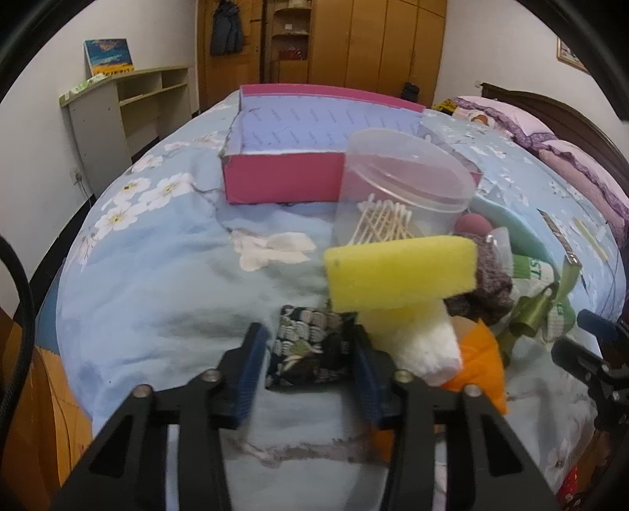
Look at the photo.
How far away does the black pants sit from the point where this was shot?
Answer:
I can't find the black pants in this picture.
Tell me the distance from the viewpoint to the bed near (149,275).
Answer:
15.0 centimetres from the camera.
Can you see the pink box? (Y/N)
Answer:
Y
What's the range from the camera to the yellow sponge?
Answer:
8.6 centimetres.
